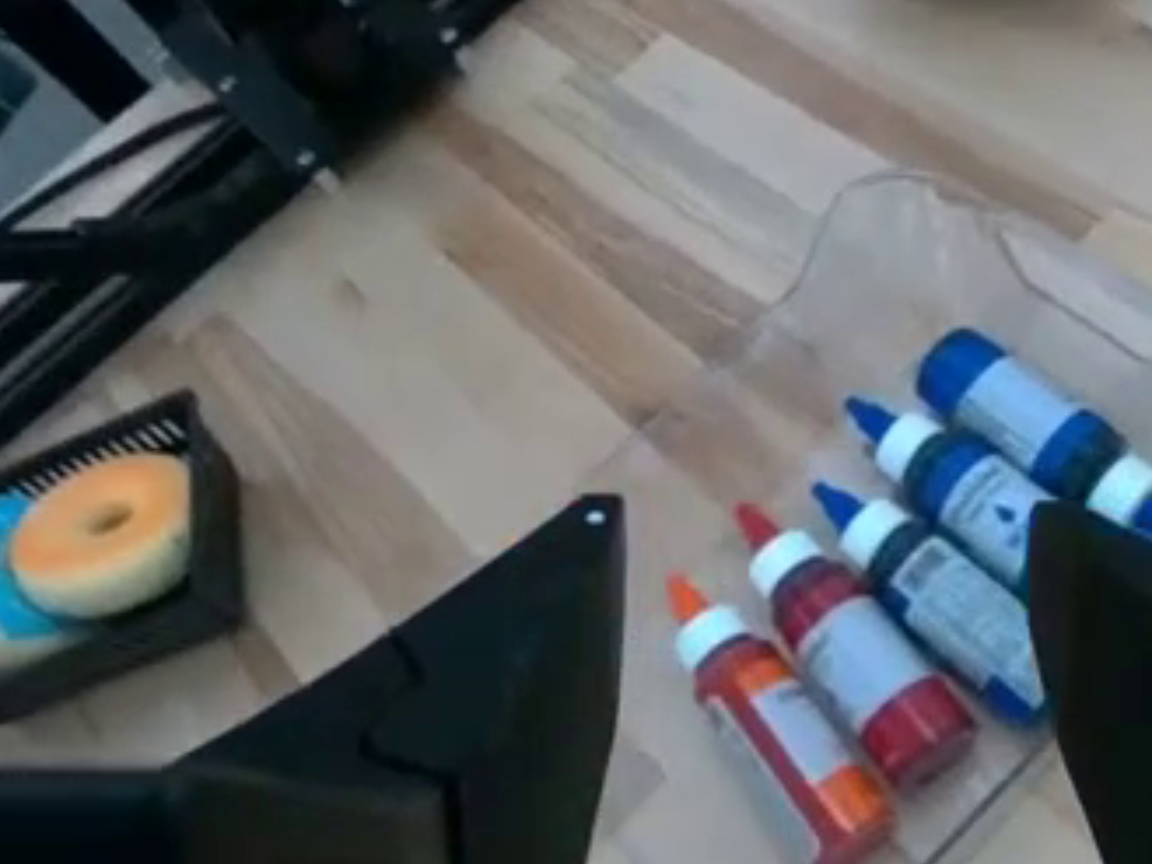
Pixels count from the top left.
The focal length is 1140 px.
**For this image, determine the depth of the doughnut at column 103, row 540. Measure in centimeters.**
48.3 cm

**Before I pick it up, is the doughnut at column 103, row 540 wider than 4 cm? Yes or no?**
yes

